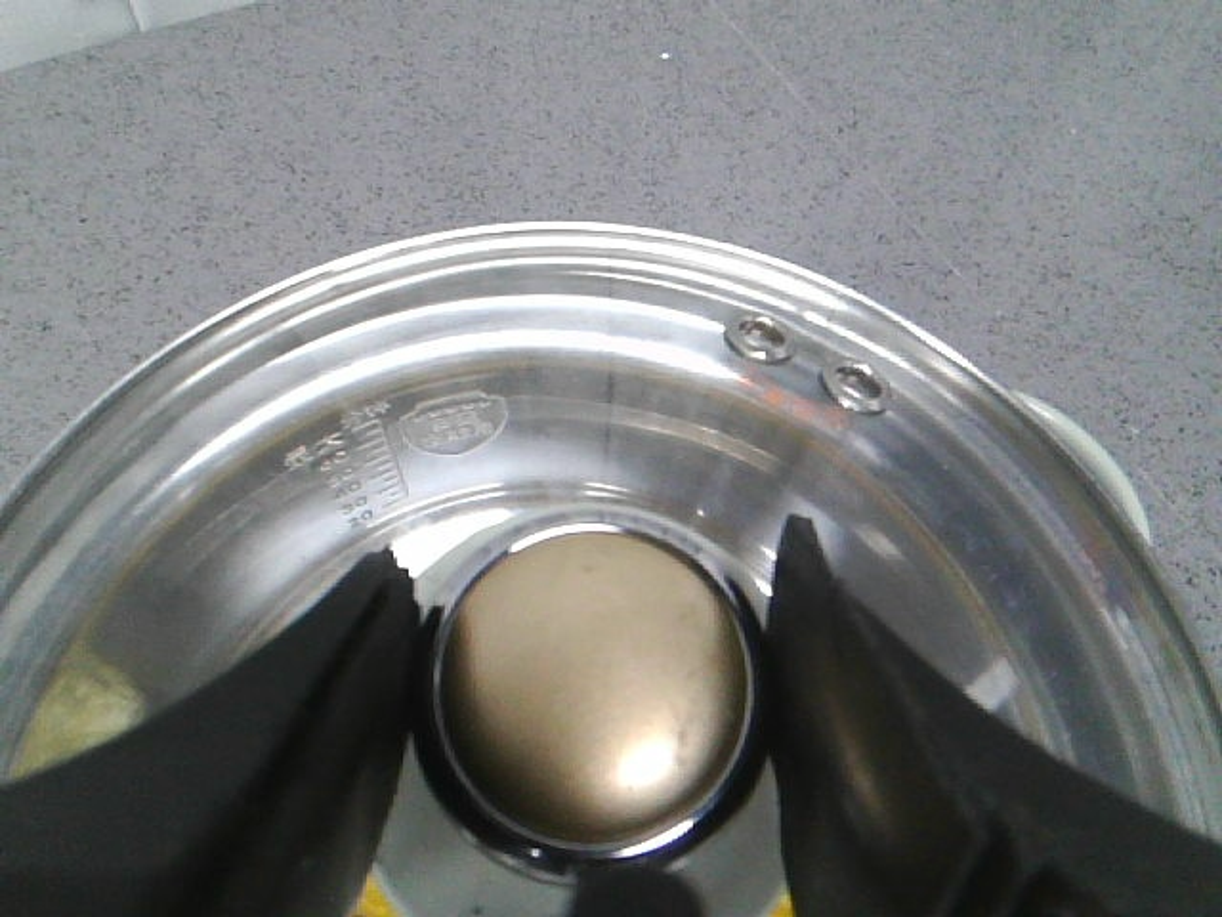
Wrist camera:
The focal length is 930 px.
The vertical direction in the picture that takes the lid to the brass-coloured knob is down.
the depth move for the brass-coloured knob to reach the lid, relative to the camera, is farther
